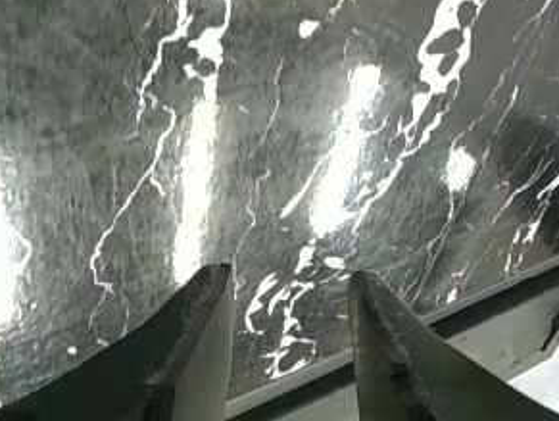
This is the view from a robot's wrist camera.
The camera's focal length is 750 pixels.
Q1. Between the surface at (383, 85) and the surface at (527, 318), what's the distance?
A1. 31.4 centimetres

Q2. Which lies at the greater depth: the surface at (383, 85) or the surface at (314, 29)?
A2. the surface at (383, 85)

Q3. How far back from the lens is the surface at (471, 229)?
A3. 36.3 centimetres

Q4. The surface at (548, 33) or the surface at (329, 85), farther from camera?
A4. the surface at (548, 33)

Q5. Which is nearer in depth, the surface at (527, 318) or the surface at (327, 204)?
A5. the surface at (327, 204)

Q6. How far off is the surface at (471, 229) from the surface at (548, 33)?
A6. 11.4 centimetres

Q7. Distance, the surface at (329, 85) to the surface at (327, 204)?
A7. 6.0 centimetres

